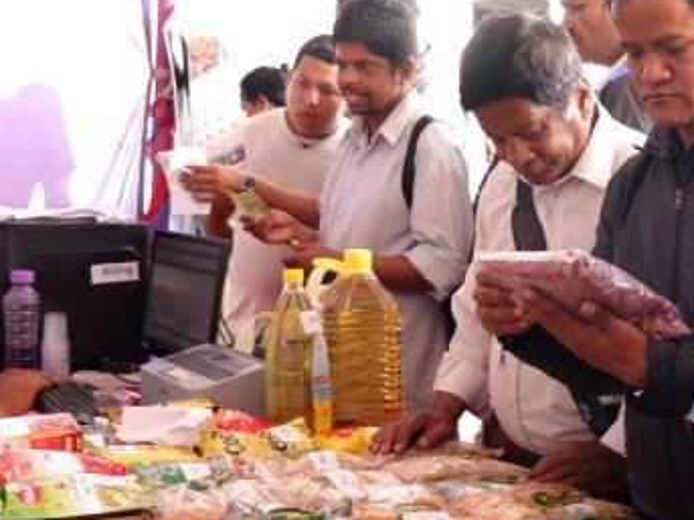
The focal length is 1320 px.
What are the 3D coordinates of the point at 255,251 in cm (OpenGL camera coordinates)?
(-31, 3, -460)

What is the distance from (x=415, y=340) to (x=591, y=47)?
3.68 feet

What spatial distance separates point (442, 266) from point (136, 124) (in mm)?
2389

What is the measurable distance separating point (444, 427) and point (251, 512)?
0.80m

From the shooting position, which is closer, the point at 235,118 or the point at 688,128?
the point at 688,128

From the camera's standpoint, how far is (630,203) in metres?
2.37

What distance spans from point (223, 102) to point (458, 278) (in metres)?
2.94

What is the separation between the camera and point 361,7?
3.61 metres

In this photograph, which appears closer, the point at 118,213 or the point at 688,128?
the point at 688,128

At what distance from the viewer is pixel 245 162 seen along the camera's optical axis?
16.3ft

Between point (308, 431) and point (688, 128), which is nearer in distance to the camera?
point (688, 128)

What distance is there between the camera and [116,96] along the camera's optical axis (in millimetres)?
5489

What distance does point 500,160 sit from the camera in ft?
9.99

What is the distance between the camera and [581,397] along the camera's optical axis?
2.29m

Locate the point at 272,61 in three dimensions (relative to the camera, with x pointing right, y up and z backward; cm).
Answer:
(-38, 102, -694)

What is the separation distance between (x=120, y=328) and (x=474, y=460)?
2012 mm

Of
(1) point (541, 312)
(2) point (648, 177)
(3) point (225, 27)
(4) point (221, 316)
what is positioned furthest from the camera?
(3) point (225, 27)

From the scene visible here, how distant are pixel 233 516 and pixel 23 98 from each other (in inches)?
137

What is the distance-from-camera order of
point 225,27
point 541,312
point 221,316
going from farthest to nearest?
point 225,27, point 221,316, point 541,312

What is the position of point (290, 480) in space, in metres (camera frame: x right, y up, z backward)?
(-0.10, -0.41, -2.44)

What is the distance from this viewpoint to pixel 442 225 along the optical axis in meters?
3.56

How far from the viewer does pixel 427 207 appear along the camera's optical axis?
3.58 metres

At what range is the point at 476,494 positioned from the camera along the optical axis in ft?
7.50
